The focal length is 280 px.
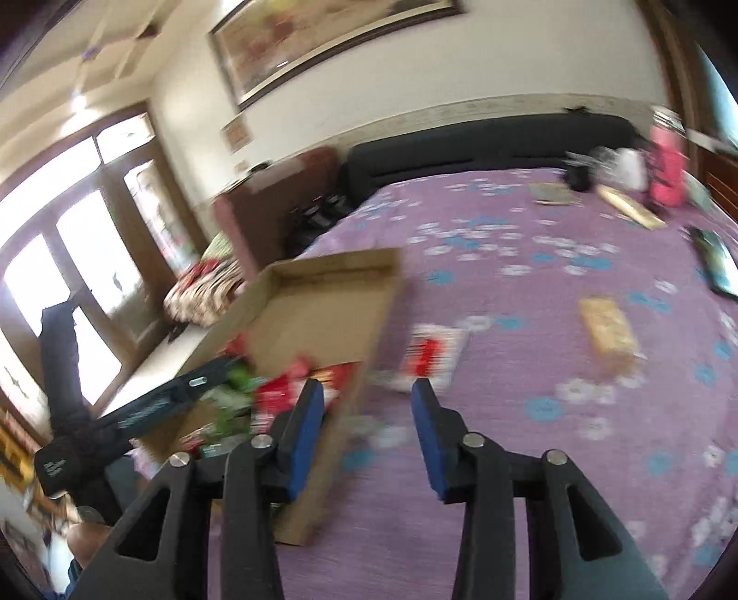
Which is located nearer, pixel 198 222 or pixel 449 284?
pixel 449 284

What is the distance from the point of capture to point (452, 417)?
8.8cm

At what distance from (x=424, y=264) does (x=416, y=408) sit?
27.2cm

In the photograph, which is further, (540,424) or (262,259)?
(262,259)

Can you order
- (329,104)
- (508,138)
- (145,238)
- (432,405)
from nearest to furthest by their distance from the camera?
(432,405) < (508,138) < (329,104) < (145,238)

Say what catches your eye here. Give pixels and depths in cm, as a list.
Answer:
- red-and-white packet (431, 356): 21.8 cm

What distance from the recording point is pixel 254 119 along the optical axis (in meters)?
1.825

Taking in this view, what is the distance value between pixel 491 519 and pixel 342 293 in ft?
1.034

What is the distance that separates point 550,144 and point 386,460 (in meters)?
1.585

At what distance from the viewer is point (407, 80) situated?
4.239 ft

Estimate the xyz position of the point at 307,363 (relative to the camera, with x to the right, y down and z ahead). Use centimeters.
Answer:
(-4.9, 4.1, 22.4)

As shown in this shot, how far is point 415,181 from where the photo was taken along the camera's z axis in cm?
69.2

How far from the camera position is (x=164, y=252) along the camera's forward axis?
246.3 cm

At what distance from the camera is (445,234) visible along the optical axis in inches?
15.68

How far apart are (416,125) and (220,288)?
1.624m

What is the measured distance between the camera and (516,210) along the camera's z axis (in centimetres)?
39.9

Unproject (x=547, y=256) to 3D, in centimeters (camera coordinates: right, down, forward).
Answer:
(21.2, -6.6, 28.3)

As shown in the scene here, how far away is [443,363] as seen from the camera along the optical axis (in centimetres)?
21.2
